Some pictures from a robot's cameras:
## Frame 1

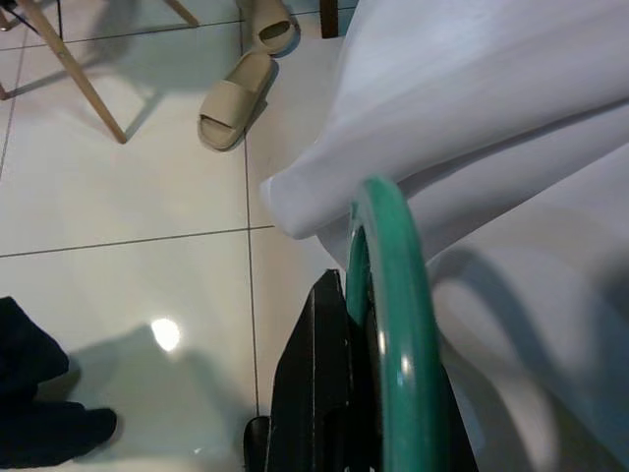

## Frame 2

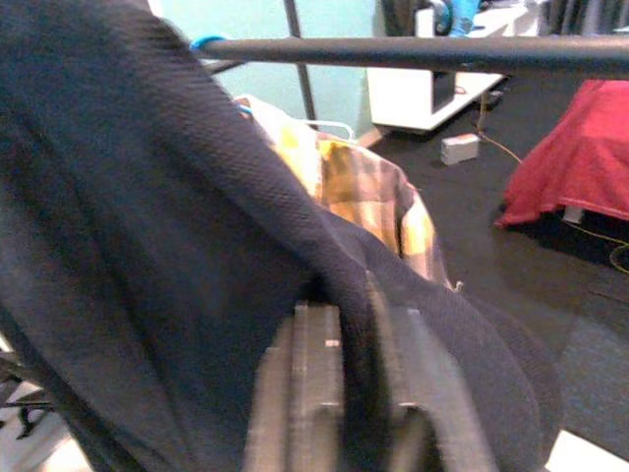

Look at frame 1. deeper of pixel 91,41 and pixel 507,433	Pixel 91,41.
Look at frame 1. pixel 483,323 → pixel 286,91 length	953 millimetres.
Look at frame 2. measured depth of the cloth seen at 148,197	90 millimetres.
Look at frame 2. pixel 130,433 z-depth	135 millimetres.
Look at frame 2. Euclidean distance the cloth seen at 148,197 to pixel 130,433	92 millimetres.
